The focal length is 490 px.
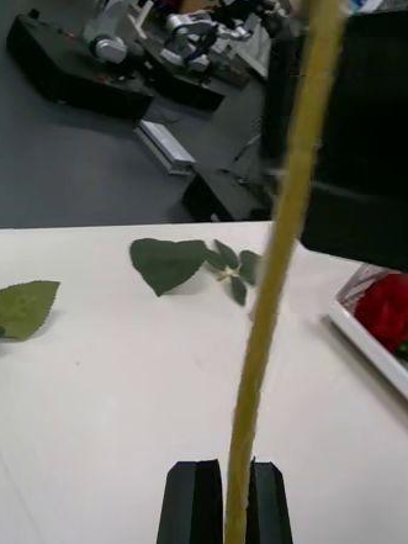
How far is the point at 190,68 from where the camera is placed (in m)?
3.903

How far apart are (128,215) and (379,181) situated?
84.19 inches

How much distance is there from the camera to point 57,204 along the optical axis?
1.978 meters

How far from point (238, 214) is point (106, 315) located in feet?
6.390

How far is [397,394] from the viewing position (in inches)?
26.16

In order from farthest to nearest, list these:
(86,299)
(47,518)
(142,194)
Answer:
(142,194) > (86,299) > (47,518)

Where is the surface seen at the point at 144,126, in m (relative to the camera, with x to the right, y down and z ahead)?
(-0.350, -0.864, 2.826)

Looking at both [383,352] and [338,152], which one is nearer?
[338,152]

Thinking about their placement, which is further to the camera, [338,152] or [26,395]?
[26,395]

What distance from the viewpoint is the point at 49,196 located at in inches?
78.17

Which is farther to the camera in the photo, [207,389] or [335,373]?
[335,373]

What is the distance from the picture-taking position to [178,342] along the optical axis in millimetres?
491

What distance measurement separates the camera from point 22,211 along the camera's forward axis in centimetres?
182.9

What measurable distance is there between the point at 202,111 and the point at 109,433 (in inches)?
154.76

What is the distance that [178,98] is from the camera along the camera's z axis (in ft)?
12.408

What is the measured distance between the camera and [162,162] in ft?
8.953

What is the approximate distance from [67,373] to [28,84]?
2.599 m

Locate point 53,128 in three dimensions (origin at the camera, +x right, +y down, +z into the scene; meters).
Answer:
(-0.749, -0.716, 2.394)

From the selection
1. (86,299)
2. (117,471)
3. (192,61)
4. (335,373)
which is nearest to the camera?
(117,471)

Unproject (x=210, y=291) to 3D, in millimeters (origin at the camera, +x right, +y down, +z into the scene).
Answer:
(8, 23, 591)

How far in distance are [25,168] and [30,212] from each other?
0.289 m

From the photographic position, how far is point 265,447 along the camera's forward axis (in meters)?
0.452

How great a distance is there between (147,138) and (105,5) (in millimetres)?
755
